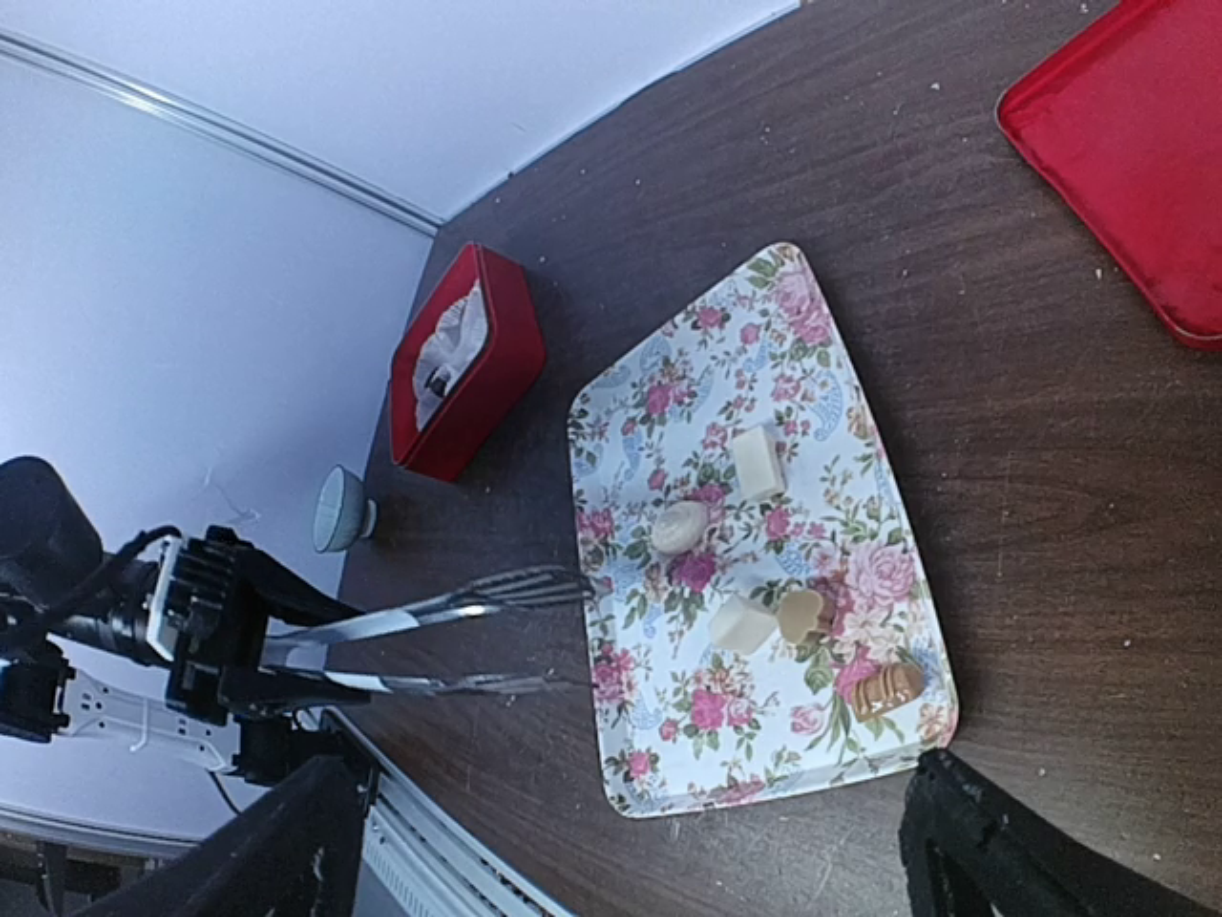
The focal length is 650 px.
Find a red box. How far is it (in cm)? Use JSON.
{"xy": [478, 402], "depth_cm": 56.4}
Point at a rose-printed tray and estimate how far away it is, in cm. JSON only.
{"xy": [707, 726], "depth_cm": 32.3}
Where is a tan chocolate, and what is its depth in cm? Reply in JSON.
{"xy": [898, 686], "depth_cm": 23.8}
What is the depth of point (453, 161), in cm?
81.4
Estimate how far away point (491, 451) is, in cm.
58.9
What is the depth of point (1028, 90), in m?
0.265
